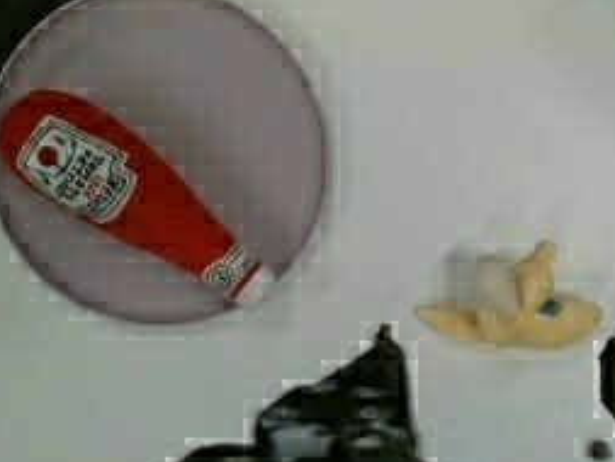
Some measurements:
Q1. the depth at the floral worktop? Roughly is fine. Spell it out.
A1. Not found

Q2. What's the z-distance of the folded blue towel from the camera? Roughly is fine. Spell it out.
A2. No folded blue towel visible

Q3. Where in the image can you see a banana?
A3. (509,310)

Q4. What's the distance from my viewpoint to the spot at pixel (375,293)? Roughly is fine. Spell it out.
A4. Twenty-three inches

